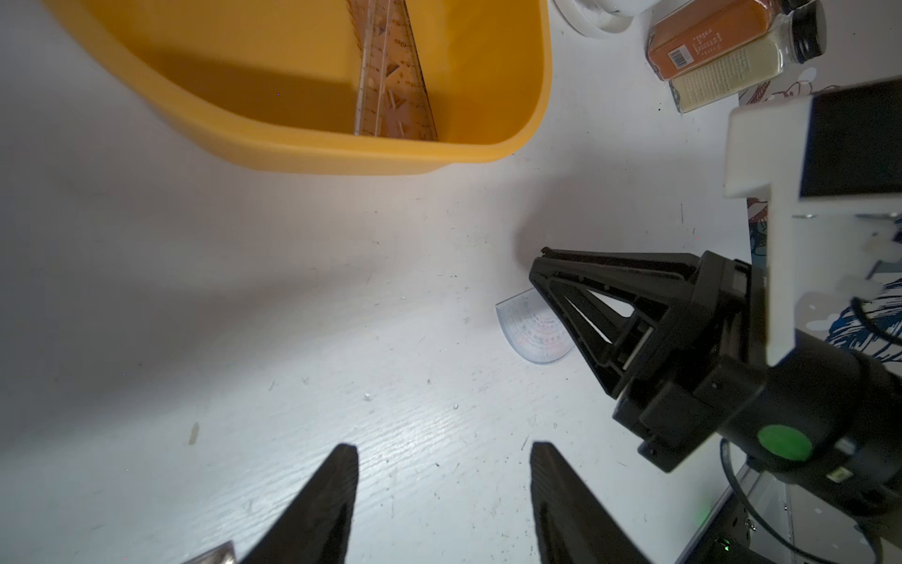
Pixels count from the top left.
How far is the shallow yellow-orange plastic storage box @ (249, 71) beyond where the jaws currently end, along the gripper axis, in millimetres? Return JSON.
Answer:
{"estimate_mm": 97}
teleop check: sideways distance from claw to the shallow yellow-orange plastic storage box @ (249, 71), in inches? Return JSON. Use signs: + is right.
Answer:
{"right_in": -3.3}
